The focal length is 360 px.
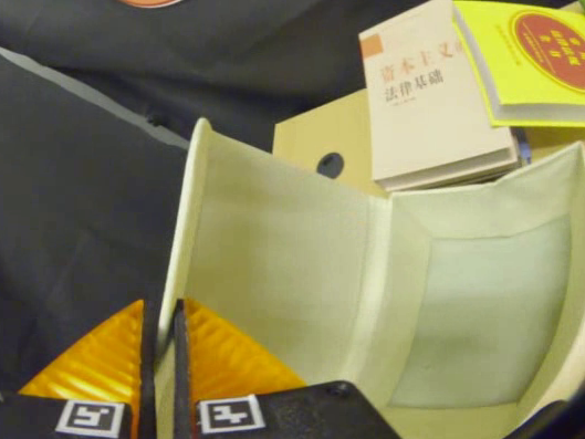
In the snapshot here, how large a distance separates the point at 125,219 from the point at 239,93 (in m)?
0.416

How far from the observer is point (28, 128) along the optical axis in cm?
58.9

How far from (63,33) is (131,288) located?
683 mm

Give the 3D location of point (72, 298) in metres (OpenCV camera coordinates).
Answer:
(-0.448, 0.218, 0.650)

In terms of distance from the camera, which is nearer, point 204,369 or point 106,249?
point 204,369

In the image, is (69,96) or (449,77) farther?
(69,96)

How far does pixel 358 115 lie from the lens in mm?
626

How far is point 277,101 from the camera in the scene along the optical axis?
0.740 meters

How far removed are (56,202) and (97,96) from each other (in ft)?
1.083

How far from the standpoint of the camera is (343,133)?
0.637 m

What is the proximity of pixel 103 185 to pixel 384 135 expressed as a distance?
61.4cm

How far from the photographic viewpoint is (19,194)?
0.576m

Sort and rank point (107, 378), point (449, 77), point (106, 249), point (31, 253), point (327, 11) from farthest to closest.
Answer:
point (106, 249) → point (31, 253) → point (327, 11) → point (449, 77) → point (107, 378)

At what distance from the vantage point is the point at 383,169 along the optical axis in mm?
403

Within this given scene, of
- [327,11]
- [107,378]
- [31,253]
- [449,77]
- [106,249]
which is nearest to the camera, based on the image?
[107,378]

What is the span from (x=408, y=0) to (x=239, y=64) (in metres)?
0.372

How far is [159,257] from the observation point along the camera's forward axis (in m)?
0.801

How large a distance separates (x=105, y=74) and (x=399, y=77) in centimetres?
64.5

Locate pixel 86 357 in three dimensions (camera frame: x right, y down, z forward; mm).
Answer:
(-59, 55, 93)

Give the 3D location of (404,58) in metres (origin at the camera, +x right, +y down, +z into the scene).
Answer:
(0.173, -0.230, 0.425)

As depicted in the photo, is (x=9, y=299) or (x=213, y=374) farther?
(x=9, y=299)

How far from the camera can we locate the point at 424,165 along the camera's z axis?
0.366 metres

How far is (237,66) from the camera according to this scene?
0.644m
